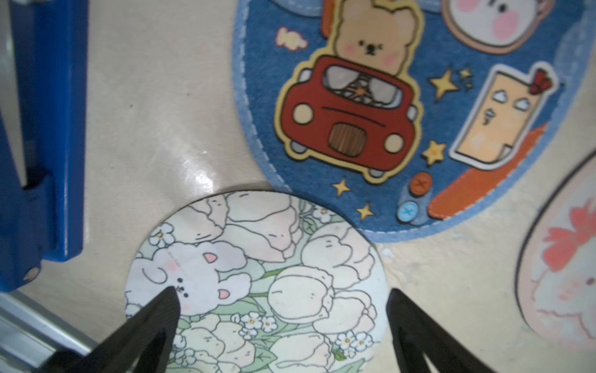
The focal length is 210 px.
The TCP must translate sideways to align with the blue cartoon coaster located at column 404, row 104, by 0.059 m to the right.
Counting only the direction the gripper points, the white flower-bordered coaster located at column 272, row 269 is ahead of the jaw tips by 0.034 m.
The lateral offset of the white flower-bordered coaster located at column 272, row 269 from the gripper fingertips is 0.013 m to the left.
In image space, the end effector points at the blue cartoon coaster located at column 404, row 104 after moving up.
